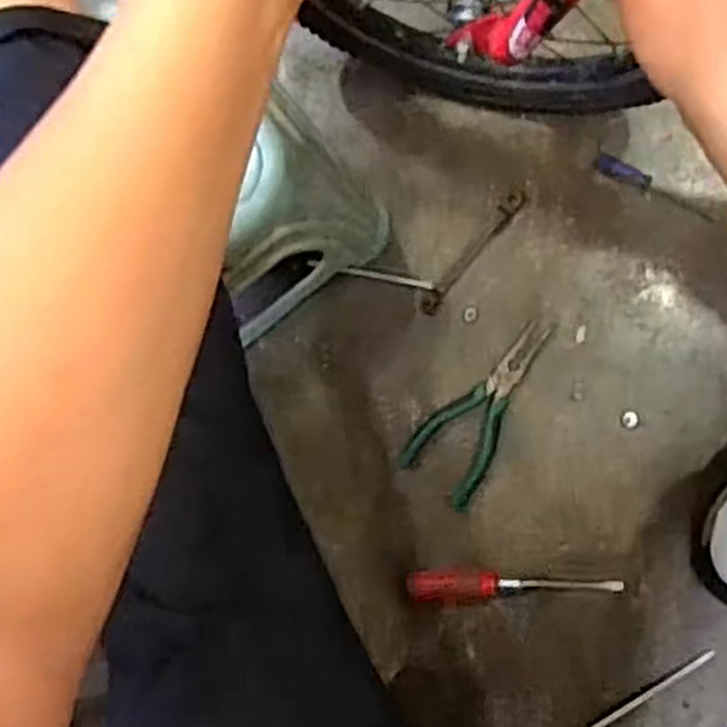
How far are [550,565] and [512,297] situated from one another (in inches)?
9.98

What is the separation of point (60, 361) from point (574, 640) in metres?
0.690

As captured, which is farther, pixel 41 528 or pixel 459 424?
pixel 459 424

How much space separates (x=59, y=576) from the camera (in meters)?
0.237

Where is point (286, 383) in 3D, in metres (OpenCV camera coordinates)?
(-0.074, 0.019, 0.859)

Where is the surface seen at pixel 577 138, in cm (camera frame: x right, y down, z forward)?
(20.5, -21.5, 83.9)

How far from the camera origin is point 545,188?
2.763 feet

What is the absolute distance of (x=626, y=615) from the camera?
2.674 feet

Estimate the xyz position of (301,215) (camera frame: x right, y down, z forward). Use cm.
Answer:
(-4.9, -11.6, 69.1)

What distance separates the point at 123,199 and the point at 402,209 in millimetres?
620

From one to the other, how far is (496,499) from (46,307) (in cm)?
64.7

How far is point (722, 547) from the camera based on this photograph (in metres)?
0.751

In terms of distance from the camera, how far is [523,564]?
825 mm

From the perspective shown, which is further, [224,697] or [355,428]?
[355,428]

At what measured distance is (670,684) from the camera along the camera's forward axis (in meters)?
0.811

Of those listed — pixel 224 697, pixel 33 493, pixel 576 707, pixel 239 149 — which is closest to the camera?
pixel 33 493

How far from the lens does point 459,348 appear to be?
0.846 meters

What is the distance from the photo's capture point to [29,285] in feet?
0.766

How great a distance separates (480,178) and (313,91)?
193mm

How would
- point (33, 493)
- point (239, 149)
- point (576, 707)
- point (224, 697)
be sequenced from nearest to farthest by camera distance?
point (33, 493) < point (239, 149) < point (224, 697) < point (576, 707)

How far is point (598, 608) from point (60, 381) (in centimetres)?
68.9

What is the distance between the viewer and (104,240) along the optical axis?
0.240 m

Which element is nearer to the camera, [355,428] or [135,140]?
[135,140]
